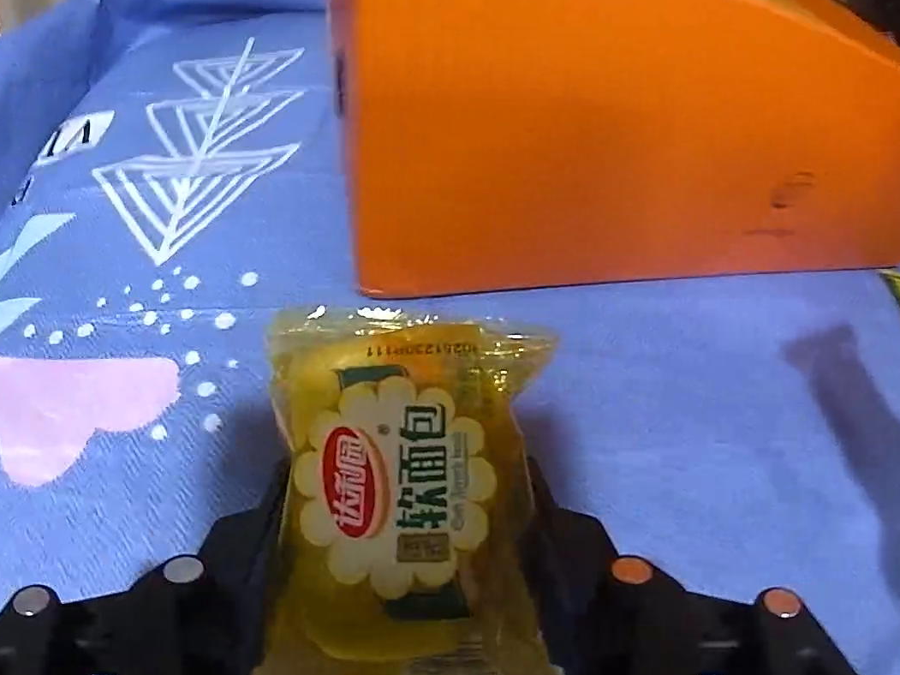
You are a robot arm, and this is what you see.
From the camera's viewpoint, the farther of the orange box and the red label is the orange box.
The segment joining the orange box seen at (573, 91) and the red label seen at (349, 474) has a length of 10.4cm.
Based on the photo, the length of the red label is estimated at 2.1cm.
